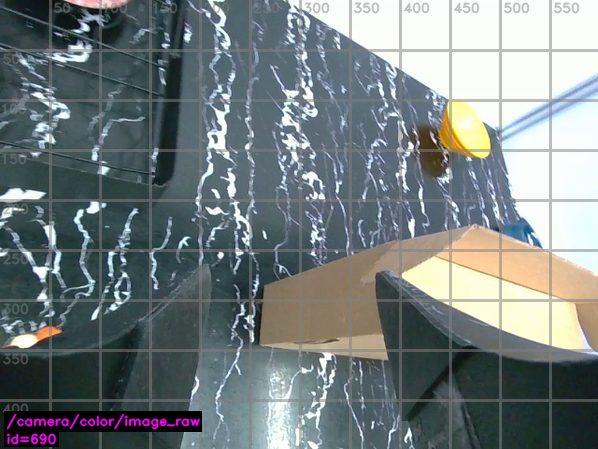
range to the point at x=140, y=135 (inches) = 14.3
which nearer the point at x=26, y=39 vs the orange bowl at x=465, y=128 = point at x=26, y=39
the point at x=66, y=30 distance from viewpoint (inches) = 13.9
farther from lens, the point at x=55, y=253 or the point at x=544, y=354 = point at x=55, y=253
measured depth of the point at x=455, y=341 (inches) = 2.9
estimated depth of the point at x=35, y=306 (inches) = 10.6
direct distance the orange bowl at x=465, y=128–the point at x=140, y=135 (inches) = 23.9
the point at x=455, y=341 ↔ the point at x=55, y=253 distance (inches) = 12.3
